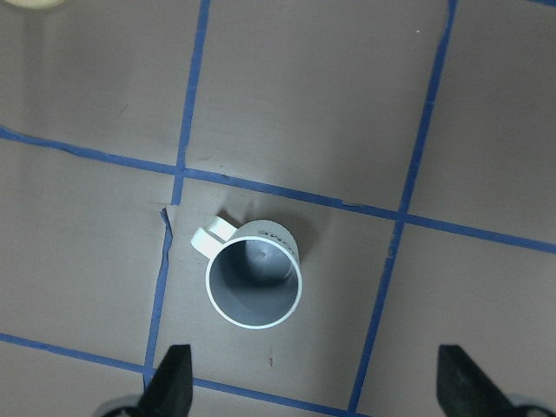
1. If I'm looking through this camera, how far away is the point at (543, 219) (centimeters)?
41.8 cm
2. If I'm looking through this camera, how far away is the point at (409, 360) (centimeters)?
44.8 cm
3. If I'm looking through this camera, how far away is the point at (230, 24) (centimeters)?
40.0 cm
